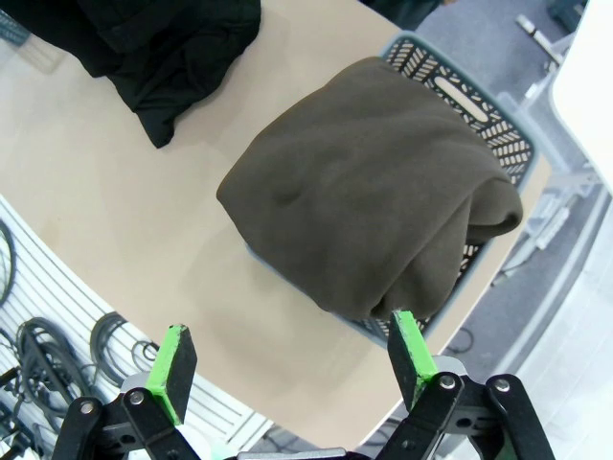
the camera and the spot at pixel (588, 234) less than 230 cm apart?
Yes.

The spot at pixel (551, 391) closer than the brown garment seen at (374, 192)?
No.

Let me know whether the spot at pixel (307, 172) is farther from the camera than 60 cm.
No.

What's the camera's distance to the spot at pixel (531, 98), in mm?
1238 mm.

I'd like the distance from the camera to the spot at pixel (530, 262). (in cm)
139.4 cm.

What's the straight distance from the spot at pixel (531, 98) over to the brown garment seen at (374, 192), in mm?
1501 mm.

